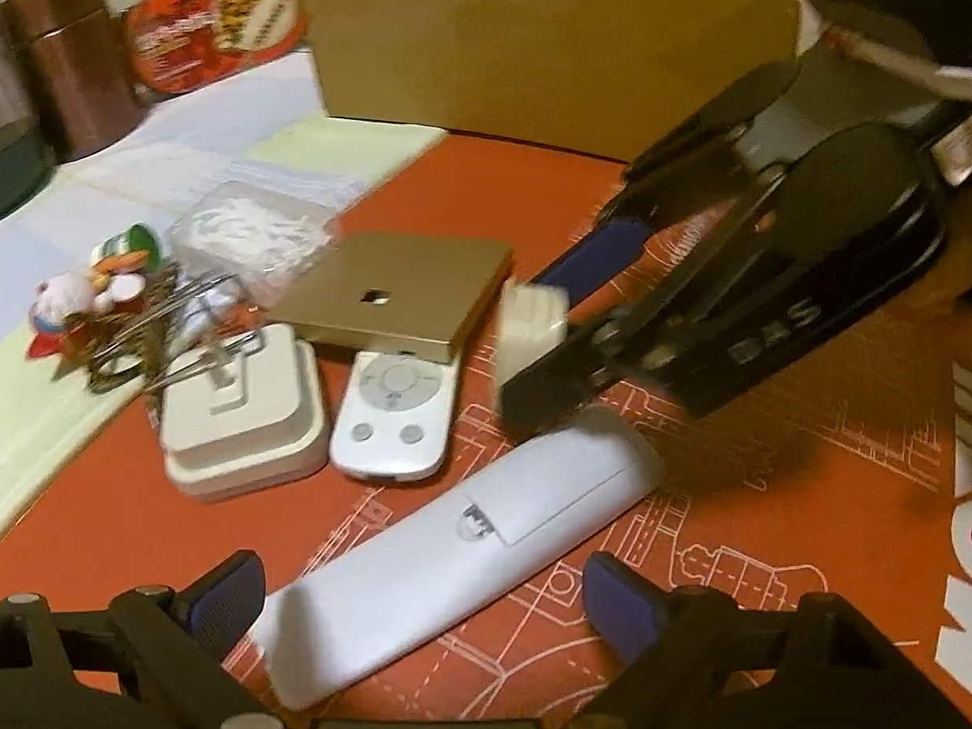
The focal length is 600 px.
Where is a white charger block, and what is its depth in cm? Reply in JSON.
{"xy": [244, 411], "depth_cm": 20.5}
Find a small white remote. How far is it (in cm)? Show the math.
Position in the image: (395, 419)
Endpoints: (339, 411), (451, 425)
Apparent size = √((451 − 339)² + (425 − 411)²) = 113 px
True size ≈ 4.2 cm
Distance = focal length × true size ÷ apparent size = 600 × 4.2 ÷ 113 = 22.3 cm
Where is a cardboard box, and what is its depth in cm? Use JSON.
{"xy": [553, 46], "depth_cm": 29.6}
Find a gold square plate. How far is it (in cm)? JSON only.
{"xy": [403, 292], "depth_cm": 24.9}
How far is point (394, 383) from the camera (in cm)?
22.1
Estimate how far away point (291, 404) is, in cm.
20.5
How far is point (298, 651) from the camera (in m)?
0.164
